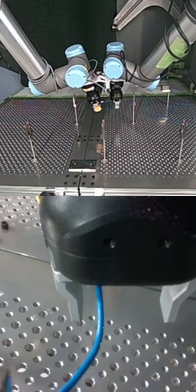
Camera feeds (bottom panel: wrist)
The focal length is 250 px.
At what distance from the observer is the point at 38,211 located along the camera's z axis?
37.9 cm

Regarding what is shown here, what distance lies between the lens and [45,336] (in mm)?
238

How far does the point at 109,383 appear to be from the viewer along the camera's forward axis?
21.9 centimetres

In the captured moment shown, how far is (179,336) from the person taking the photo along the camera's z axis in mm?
270

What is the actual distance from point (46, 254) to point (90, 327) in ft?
0.395

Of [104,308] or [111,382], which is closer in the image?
[111,382]

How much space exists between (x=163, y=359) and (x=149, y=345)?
0.063 ft

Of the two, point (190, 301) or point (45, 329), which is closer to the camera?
point (45, 329)

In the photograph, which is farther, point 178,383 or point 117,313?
point 117,313

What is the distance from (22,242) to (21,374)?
7.02 inches

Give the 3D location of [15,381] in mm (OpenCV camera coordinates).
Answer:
(-67, 72, 204)

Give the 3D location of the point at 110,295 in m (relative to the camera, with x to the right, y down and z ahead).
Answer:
(0.015, 0.001, 0.292)

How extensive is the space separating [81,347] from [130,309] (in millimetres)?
78

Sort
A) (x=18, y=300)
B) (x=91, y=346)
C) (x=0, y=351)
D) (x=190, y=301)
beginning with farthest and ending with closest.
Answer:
(x=190, y=301) → (x=18, y=300) → (x=91, y=346) → (x=0, y=351)

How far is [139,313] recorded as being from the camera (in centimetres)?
28.1

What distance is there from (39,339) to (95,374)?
0.062 m

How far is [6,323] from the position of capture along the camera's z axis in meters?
0.239

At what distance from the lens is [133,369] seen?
23.3 cm

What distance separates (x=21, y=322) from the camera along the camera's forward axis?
0.243 metres

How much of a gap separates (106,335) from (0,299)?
0.376ft

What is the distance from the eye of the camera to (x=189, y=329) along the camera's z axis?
0.920ft

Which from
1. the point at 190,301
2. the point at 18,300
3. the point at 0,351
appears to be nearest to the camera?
the point at 0,351

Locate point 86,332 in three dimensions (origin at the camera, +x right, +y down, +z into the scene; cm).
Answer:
(-1.1, 4.0, 25.2)
